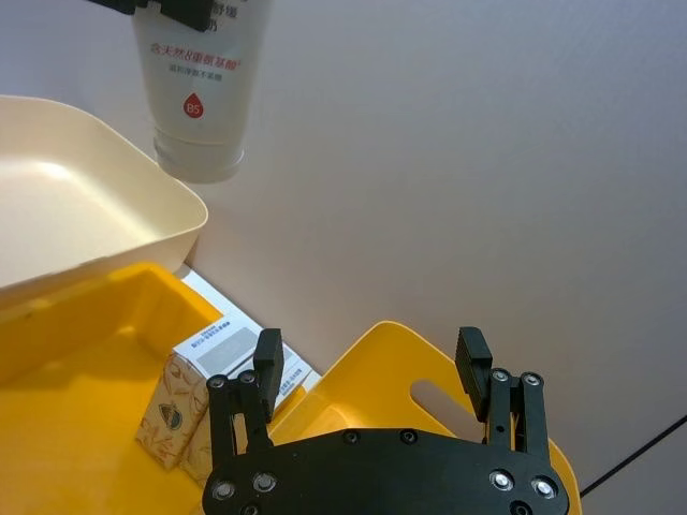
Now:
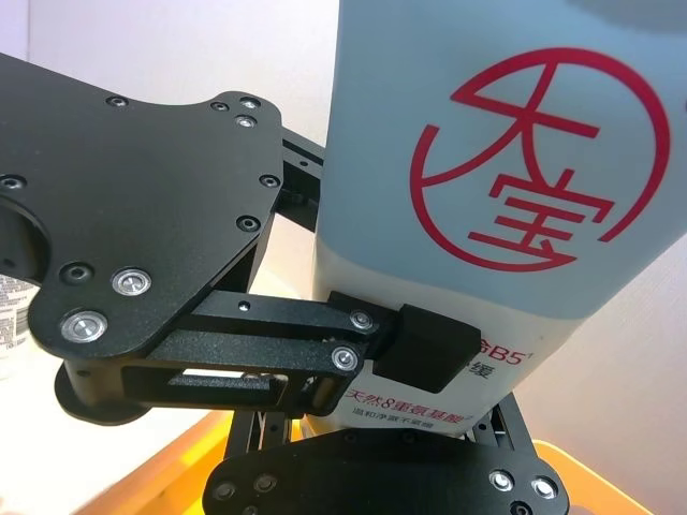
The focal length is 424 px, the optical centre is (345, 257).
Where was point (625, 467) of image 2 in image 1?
hidden
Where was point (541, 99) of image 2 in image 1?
out of view
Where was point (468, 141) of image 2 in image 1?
out of view
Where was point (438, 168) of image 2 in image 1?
out of view
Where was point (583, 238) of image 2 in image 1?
out of view
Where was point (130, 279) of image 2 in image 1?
out of view
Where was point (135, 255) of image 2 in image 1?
out of view
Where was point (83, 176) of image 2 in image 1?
out of view
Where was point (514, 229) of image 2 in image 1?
out of view
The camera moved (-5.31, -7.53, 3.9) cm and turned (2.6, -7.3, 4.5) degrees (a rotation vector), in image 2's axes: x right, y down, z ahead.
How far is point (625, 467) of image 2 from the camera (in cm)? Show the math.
In image 1: hidden, so can't triangulate
Depth ≈ 32.8 cm
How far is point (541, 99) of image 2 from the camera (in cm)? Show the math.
In image 1: out of view, so can't triangulate
Depth ≈ 6.0 cm
